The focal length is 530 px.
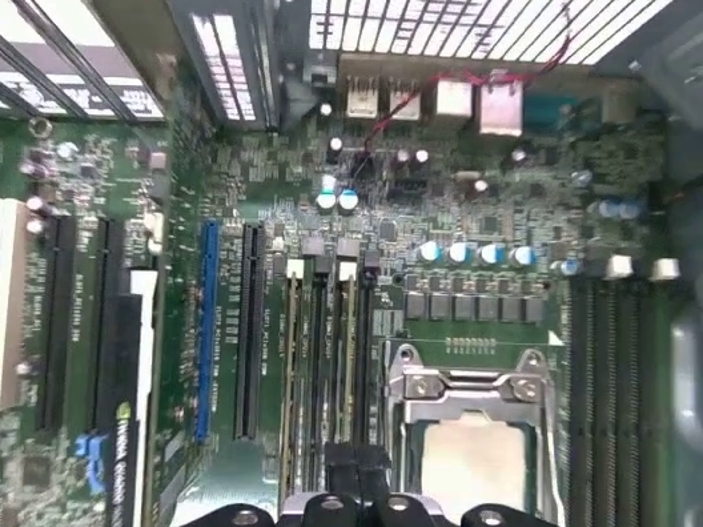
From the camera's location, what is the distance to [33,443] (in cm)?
21.1

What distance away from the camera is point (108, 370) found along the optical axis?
0.704 feet

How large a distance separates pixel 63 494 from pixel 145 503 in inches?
3.55

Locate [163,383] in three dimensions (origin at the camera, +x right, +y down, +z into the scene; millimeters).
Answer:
(-57, 37, 156)

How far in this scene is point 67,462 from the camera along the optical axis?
0.696 feet

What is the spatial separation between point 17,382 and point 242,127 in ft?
0.469

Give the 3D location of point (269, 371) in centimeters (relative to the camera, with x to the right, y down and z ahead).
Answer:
(-3.5, 4.6, 22.3)

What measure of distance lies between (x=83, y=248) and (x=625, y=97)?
237 mm

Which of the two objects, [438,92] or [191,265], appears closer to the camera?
[191,265]

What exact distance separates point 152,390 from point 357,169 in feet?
0.389

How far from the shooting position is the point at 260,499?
0.218m

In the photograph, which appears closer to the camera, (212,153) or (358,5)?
(358,5)

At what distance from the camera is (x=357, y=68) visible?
0.208 meters

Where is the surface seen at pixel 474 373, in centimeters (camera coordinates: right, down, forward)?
(5.2, 4.7, 22.7)

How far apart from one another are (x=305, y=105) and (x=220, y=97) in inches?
1.87

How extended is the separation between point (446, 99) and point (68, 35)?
5.36 inches

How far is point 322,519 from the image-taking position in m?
0.104

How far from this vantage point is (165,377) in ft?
0.522

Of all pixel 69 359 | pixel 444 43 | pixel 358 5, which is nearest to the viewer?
pixel 358 5

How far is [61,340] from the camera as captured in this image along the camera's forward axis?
214 mm

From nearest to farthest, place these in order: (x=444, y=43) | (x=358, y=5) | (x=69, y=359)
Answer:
(x=358, y=5)
(x=444, y=43)
(x=69, y=359)

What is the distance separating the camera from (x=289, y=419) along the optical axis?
221mm

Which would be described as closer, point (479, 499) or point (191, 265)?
point (191, 265)
